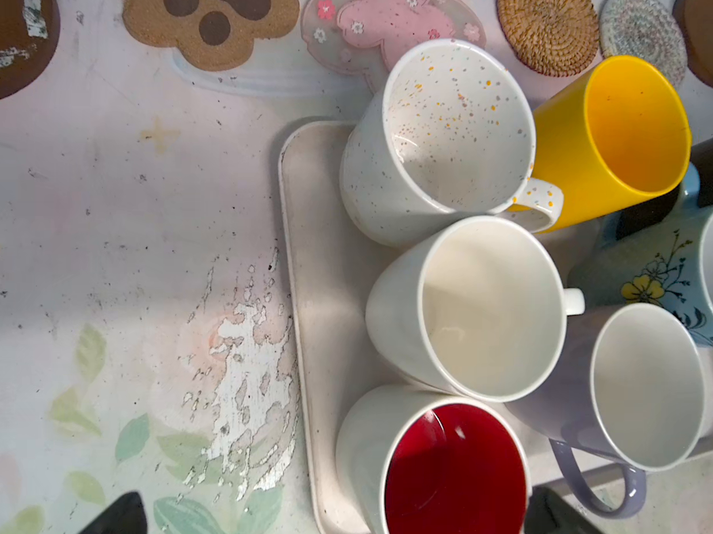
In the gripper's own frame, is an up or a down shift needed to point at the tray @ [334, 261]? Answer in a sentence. In the tool frame, the vertical direction toward the tray @ [334, 261] is down.
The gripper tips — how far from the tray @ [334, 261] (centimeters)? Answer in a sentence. Distance from the claw tips to the tray @ [334, 261] is estimated at 18.2 cm.
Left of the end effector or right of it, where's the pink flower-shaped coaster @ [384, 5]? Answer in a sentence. With respect to the fingers, the pink flower-shaped coaster @ [384, 5] is located on the right.
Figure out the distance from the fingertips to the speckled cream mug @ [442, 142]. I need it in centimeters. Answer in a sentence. The Euclidean distance from the gripper fingertips to the speckled cream mug @ [442, 142] is 23.2 cm.
